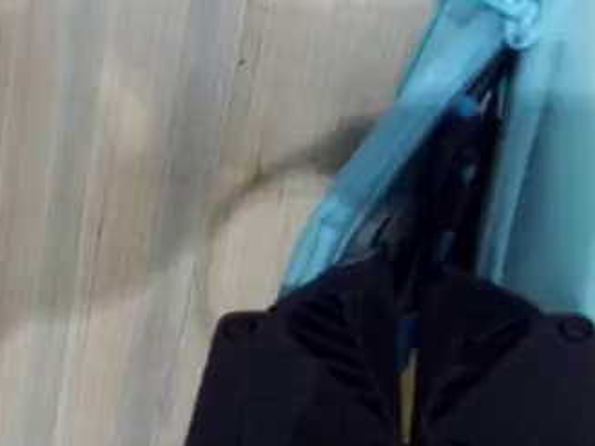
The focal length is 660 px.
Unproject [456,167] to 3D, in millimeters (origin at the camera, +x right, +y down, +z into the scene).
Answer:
(44, -16, 182)

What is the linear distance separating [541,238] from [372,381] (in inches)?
2.97

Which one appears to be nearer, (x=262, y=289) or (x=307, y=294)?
(x=307, y=294)

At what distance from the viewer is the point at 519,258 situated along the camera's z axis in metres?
0.189

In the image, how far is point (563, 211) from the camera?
17.9cm

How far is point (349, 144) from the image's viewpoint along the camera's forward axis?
266 millimetres

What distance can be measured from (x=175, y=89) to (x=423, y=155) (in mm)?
134

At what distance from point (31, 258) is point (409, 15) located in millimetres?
194

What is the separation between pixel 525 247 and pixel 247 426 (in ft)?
0.322

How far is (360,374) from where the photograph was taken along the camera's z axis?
0.483ft

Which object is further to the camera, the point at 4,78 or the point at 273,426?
the point at 4,78

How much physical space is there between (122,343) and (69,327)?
0.025 metres

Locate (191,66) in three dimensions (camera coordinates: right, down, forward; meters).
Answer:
(-0.041, -0.063, 0.276)

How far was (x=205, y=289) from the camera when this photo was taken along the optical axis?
0.965 feet

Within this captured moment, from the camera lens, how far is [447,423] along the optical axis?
12.9 cm

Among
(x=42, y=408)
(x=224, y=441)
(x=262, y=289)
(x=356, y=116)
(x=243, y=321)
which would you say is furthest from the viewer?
(x=42, y=408)

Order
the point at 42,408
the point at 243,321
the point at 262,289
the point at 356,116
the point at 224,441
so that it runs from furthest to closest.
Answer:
the point at 42,408 → the point at 262,289 → the point at 356,116 → the point at 243,321 → the point at 224,441

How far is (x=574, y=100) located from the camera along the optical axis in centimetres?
17.3

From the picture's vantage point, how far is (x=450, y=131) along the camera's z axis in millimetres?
184

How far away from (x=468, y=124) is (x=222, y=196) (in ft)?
0.416

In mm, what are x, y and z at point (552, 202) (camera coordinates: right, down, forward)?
(71, -6, 178)

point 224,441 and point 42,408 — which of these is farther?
point 42,408

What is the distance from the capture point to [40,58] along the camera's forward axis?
292 mm
